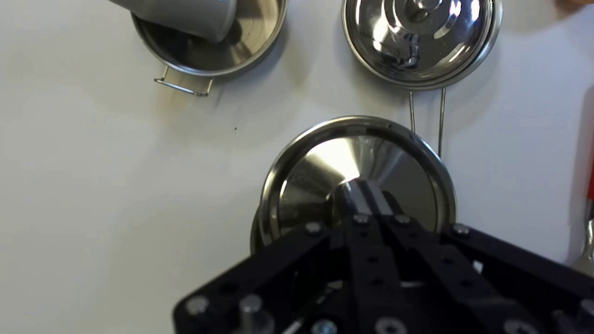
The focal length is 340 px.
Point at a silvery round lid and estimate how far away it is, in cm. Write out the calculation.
Position in the image: (316, 186)
Edges: (262, 189), (445, 167)
Size in pixels = √((445 - 262)² + (189 - 167)²) = 184 px
Actual size ≈ 9.9 cm
Depth = focal length · actual size / size in pixels = 340 · 9.9 / 184 = 18.3 cm
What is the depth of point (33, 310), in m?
0.25
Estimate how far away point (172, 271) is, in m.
0.25
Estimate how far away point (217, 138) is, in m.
0.24
